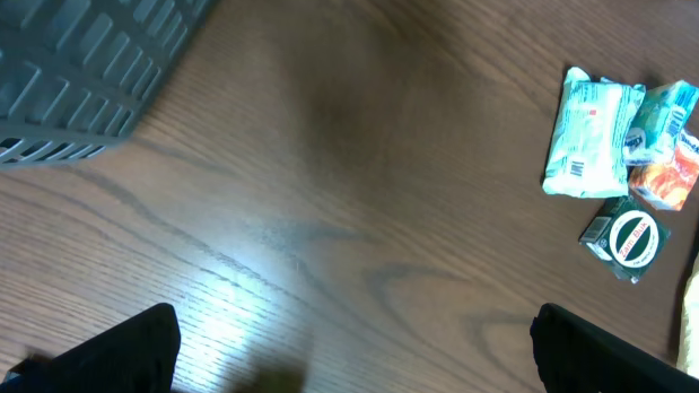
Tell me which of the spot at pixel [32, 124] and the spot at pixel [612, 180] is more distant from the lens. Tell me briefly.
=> The spot at pixel [612, 180] is the more distant one.
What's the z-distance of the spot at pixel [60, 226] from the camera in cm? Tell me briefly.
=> Approximately 30.5 cm.
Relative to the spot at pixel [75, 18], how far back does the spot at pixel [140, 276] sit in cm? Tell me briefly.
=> Approximately 15.0 cm.
